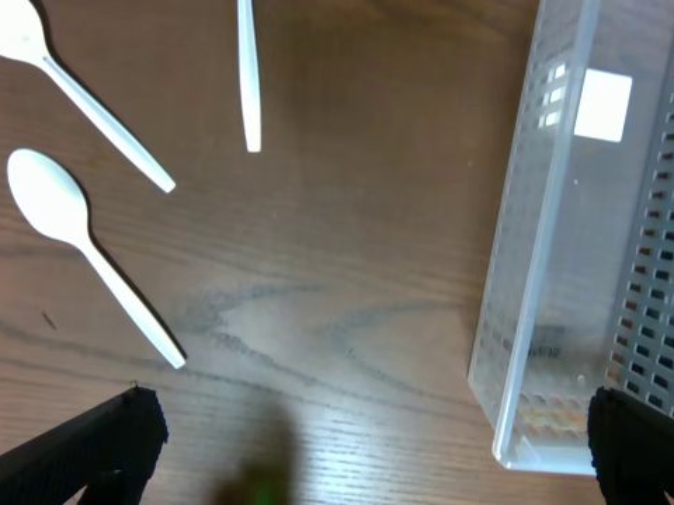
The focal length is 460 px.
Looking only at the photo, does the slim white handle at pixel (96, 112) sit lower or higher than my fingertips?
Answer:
higher
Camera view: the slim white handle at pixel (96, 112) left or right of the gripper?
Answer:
left
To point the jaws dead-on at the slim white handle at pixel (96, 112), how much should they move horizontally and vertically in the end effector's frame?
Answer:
left 6.7 inches, then up 1.1 inches
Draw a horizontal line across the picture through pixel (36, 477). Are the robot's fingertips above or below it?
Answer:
above
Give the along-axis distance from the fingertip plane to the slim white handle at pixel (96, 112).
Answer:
8.6 inches
